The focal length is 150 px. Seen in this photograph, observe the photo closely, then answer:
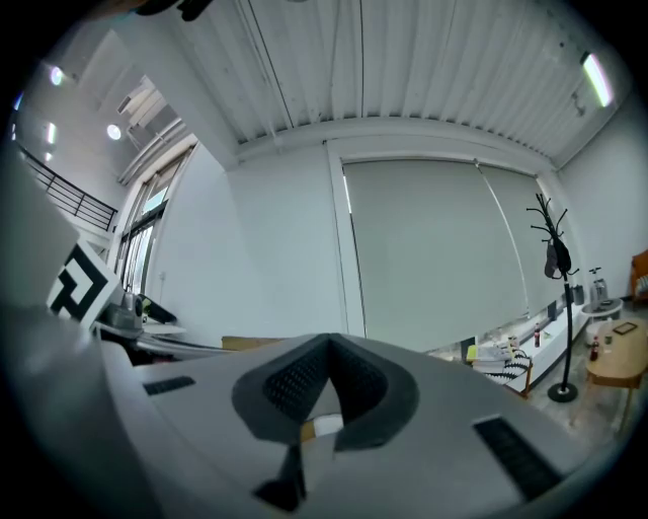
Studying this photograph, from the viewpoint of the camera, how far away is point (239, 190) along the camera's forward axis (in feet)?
4.33

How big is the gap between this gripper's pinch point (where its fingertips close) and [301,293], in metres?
0.91

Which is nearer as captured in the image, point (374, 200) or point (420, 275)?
point (420, 275)

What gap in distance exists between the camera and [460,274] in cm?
103.0

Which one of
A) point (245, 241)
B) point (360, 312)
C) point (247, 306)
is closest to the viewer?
point (360, 312)

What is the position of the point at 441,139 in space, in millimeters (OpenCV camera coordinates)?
(1340, -1413, 1245)

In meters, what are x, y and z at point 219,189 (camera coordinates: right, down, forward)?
(-1.178, -0.780, 1.376)

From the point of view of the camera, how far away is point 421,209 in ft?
3.97

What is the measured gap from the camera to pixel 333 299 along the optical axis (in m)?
0.96

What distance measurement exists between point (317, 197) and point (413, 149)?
117.0cm

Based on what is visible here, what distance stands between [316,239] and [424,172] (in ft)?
4.46

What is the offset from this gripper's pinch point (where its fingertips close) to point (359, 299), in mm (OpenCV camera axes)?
(210, 189, 809)

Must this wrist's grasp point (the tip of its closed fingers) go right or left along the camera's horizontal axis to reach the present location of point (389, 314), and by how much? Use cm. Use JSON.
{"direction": "right", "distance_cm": 46.1}

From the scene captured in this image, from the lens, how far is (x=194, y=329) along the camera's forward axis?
990mm

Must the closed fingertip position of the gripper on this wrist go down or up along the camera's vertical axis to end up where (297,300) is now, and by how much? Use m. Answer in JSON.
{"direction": "down", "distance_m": 0.212}

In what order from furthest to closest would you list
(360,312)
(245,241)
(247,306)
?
1. (245,241)
2. (247,306)
3. (360,312)

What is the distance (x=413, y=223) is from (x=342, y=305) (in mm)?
912

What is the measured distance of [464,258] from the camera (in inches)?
41.54

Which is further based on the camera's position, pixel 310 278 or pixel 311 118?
pixel 311 118

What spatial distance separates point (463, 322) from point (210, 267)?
215.5 centimetres

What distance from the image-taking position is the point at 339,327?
90.2 cm

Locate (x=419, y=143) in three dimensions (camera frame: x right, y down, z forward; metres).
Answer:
(0.996, -1.260, 1.255)

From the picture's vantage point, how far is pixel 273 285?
1.02 m

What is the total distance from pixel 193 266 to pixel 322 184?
1.38 meters

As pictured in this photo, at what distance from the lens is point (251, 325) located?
37.70 inches

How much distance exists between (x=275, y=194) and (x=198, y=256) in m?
0.92

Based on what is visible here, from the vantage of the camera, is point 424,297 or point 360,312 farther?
point 424,297
